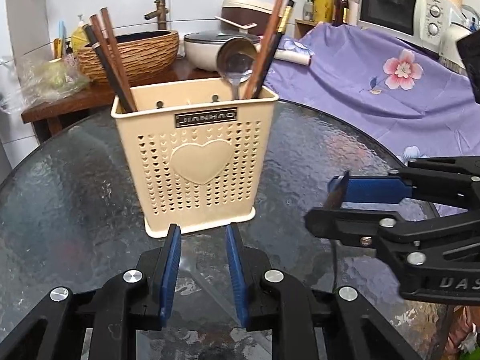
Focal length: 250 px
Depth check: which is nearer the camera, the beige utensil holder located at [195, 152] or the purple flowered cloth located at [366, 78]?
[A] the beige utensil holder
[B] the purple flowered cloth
[A]
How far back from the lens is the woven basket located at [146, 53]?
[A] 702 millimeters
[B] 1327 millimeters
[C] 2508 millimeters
[A]
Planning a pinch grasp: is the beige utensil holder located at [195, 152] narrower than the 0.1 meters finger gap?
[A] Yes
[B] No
[B]
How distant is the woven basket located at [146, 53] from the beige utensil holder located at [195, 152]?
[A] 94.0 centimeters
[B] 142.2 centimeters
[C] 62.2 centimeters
[C]
